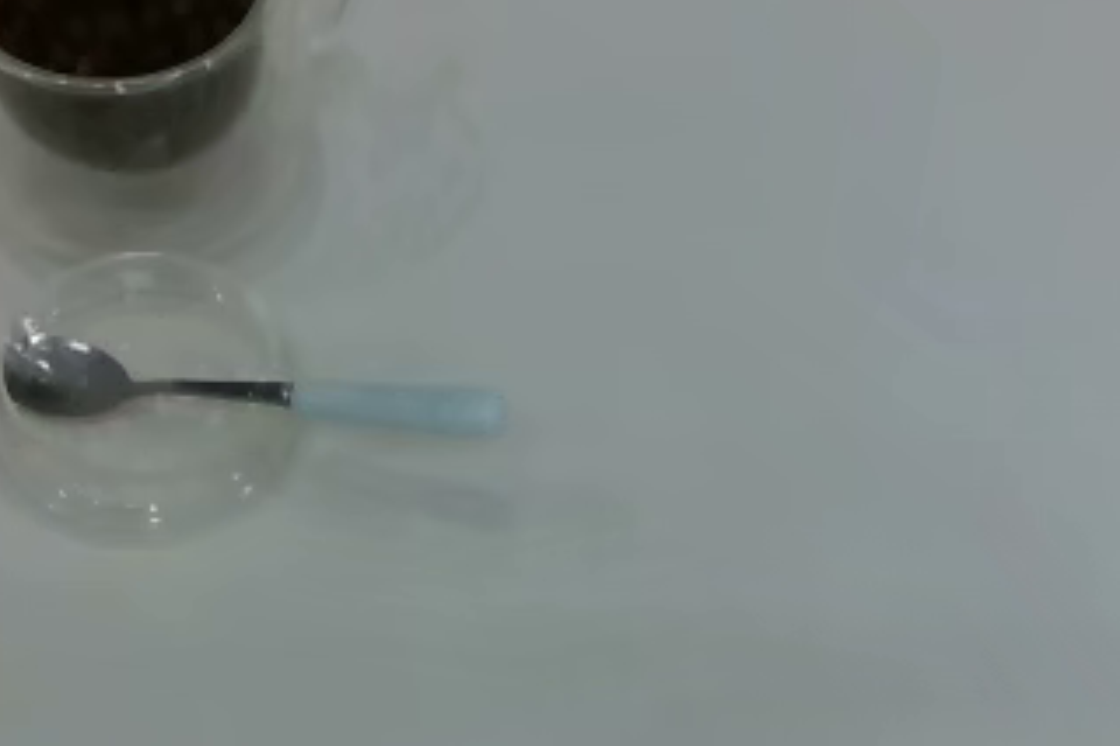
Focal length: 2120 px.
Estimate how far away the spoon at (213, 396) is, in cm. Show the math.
Actual size: about 13.2 cm
Opposite edges: (6, 371), (495, 430)
Apparent size = sqrt((495 - 6)^2 + (430 - 371)^2) = 493 px
Distance from the camera = focal length * actual size / apparent size = 2120 * 13.2 / 493 = 56.8 cm
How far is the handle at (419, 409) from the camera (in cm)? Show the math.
Actual size: about 5.7 cm
Opposite edges: (291, 405), (501, 412)
Apparent size = sqrt((501 - 291)^2 + (412 - 405)^2) = 210 px
Distance from the camera = focal length * actual size / apparent size = 2120 * 5.7 / 210 = 57.5 cm
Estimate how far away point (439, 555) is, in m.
0.552
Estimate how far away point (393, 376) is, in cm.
58.1
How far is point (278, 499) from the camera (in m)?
0.559
